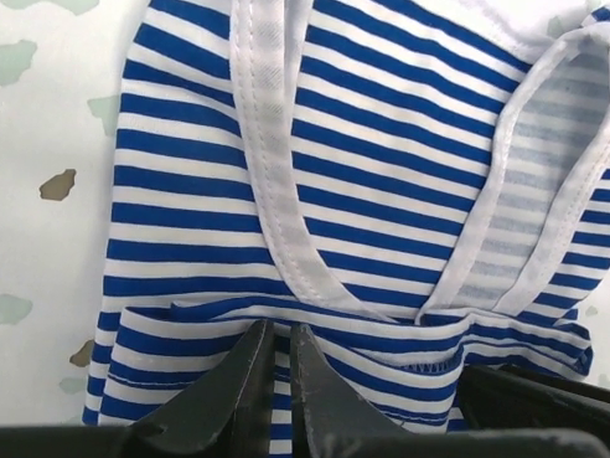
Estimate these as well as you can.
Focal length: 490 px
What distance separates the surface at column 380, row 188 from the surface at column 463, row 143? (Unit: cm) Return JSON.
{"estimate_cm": 3.8}
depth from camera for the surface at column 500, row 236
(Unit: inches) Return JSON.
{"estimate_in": 7.3}
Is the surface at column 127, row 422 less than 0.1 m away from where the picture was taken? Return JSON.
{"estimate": true}
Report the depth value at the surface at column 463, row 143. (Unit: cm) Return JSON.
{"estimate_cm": 17.4}
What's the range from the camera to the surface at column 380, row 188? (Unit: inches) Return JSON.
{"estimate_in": 6.4}
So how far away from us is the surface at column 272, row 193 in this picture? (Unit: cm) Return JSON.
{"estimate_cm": 14.1}
